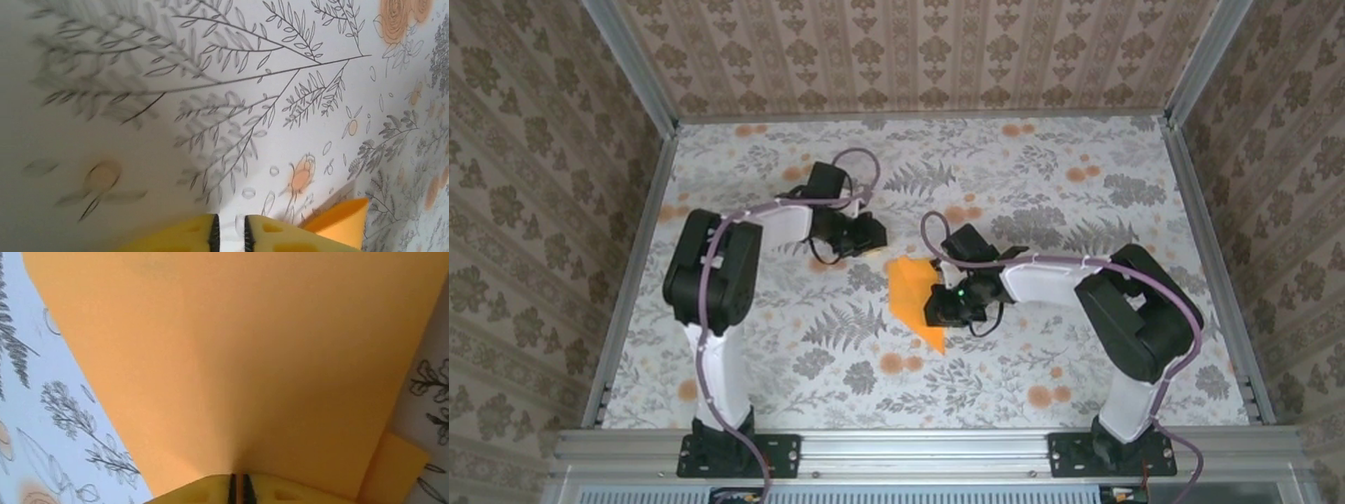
Along its own axes, the gripper should go toward the paper located at x=246, y=264 by zero inches right and two inches up.
The range from the camera to the paper located at x=246, y=264 is three inches.
